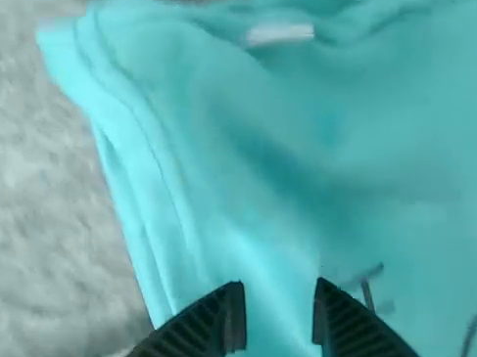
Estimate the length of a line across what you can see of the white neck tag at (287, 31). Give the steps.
True span: about 1.9 cm
Edges: (245, 37), (313, 28)
Span in the image = sqrt((313 - 245)^2 + (37 - 28)^2) = 69 px
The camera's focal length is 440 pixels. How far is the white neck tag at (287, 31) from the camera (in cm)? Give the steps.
Depth = focal length * true span / span in the image = 440 * 1.9 / 69 = 12.1 cm
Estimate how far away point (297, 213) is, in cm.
13.9
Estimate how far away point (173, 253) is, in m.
0.139
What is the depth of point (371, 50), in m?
0.127
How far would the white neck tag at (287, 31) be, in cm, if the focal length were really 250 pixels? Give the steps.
Depth = focal length * true span / span in the image = 250 * 1.9 / 69 = 6.9 cm
